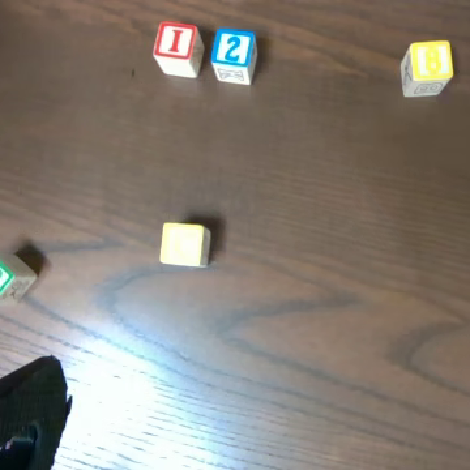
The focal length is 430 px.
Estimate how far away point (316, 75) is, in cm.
35.2
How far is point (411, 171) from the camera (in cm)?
33.8
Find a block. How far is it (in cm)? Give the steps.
Location: (427, 67)
Edge pixels: (424, 41), (429, 96)
Span in the image = sqrt((429 - 424)^2 + (96 - 41)^2) = 55 px
True span: about 4.2 cm
Distance from the camera = focal length * true span / span in the image = 430 * 4.2 / 55 = 32.8 cm
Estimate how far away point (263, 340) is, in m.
0.329
